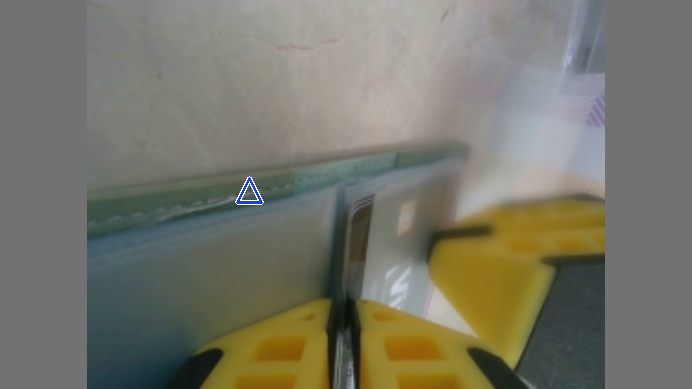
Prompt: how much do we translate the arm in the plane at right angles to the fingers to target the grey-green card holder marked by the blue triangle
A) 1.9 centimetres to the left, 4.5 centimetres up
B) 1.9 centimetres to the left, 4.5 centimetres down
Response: A) 1.9 centimetres to the left, 4.5 centimetres up

